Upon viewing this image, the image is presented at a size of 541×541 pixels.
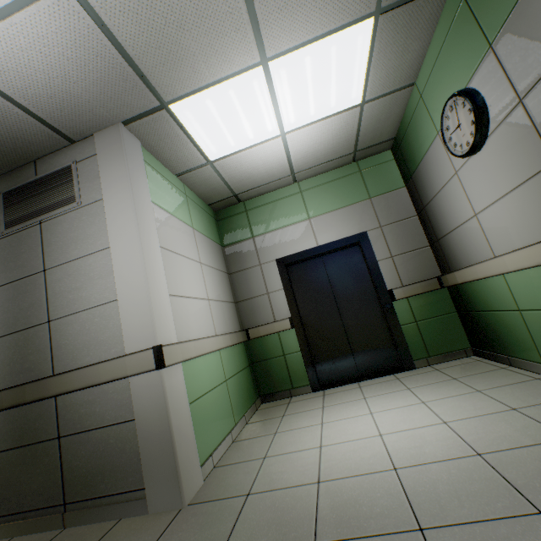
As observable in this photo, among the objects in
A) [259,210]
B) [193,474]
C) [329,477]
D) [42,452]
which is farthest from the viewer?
[259,210]

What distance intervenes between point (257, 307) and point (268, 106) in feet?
9.22

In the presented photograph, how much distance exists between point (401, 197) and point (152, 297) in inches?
152

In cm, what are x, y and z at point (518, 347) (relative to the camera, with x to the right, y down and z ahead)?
(251, 78, 273)

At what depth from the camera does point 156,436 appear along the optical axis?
204 centimetres

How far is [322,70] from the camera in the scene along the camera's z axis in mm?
2633

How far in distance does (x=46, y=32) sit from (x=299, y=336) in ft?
13.2

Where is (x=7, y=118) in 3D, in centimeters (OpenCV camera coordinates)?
(-222, -128, 229)

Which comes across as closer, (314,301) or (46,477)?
(46,477)

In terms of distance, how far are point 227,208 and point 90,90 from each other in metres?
2.70

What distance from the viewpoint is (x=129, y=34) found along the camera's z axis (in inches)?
76.1

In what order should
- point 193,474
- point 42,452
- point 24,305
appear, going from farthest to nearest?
point 24,305 → point 42,452 → point 193,474

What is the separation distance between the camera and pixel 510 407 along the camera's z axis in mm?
2076

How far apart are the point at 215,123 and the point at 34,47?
4.87 feet

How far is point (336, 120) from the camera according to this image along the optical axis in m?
3.37

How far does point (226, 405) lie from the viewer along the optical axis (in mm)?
3051

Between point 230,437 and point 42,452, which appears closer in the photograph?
point 42,452

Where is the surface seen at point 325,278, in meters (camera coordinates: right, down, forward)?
(0.88, 0.13, 4.38)

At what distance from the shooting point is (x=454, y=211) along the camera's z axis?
312 centimetres

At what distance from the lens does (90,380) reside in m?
2.21

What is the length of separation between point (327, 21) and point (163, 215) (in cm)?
230

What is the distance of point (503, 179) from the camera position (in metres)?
2.27

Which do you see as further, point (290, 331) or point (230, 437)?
point (290, 331)
